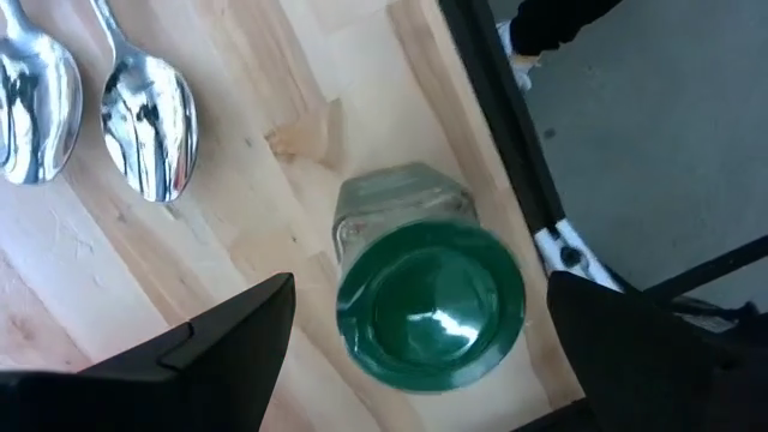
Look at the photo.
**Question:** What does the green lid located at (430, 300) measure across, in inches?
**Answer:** 1.6 in

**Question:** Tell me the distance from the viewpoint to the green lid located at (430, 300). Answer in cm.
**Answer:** Roughly 8.6 cm.

